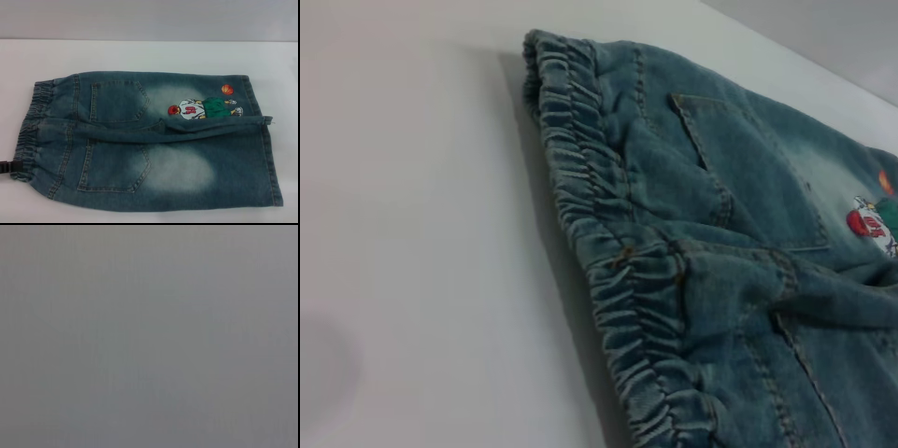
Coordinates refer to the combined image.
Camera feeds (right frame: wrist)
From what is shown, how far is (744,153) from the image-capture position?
40.5 cm

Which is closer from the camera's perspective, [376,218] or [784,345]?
[376,218]

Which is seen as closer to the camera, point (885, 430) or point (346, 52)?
point (346, 52)

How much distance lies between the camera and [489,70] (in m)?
0.306

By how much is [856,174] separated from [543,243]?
406 mm

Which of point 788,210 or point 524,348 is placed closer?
point 524,348

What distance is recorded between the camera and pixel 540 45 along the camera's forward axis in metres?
0.307

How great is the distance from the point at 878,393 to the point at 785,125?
23.5 centimetres

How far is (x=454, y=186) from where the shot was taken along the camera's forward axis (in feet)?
0.845

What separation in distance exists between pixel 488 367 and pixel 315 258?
7.5 centimetres

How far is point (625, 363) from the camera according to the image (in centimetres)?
24.0

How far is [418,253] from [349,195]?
0.112ft

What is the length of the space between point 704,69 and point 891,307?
8.62 inches

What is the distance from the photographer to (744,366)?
30.0 cm

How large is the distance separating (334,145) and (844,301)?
31.4cm

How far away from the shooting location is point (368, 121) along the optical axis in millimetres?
246

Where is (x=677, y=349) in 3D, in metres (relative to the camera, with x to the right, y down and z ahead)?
(0.039, 0.056, 0.263)

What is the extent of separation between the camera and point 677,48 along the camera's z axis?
0.461 meters

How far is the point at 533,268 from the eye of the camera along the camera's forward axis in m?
0.263

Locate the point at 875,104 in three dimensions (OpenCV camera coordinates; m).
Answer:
(0.367, -0.159, 0.745)

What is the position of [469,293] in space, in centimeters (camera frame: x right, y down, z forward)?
(-5.1, 2.8, 23.6)
